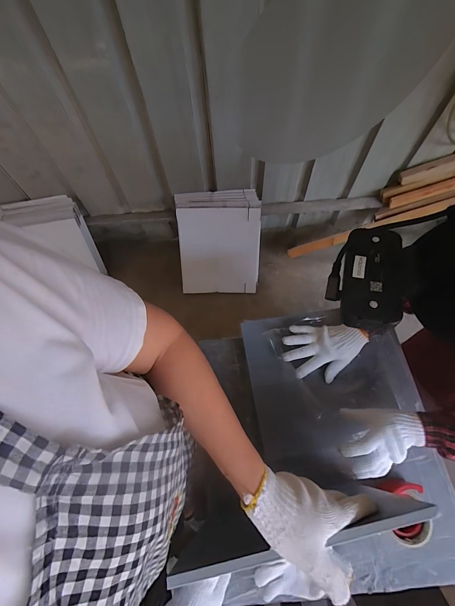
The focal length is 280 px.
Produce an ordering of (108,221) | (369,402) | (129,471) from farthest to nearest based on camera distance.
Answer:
(108,221)
(369,402)
(129,471)

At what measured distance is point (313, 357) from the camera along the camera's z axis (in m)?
0.62

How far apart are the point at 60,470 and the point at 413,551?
0.69 m

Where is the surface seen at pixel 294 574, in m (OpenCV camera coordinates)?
(0.122, 0.494, 0.503)

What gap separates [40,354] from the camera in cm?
16.1

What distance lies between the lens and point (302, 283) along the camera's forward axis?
1.48 m

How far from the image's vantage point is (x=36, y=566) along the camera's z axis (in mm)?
139

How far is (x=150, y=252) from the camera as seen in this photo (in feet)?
4.97

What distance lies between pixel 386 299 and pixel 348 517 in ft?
0.82

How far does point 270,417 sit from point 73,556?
49.4cm

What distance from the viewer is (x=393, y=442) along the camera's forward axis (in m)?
0.49

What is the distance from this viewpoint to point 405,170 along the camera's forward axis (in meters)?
1.22

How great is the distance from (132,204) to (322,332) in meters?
1.09

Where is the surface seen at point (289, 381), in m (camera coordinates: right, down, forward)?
(0.139, 0.177, 0.621)

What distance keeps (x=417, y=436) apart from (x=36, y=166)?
156.1 cm

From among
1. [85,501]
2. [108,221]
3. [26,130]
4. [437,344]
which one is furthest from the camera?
[108,221]

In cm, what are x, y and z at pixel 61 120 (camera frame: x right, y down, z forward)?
(-59.1, -65.1, 98.8)

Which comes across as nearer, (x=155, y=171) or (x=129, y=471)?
(x=129, y=471)

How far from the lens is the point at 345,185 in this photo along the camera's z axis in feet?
4.23

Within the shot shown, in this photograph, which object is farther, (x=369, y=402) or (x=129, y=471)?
(x=369, y=402)

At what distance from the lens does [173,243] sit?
5.026ft

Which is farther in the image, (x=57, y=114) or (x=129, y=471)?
(x=57, y=114)

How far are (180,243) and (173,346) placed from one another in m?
1.02
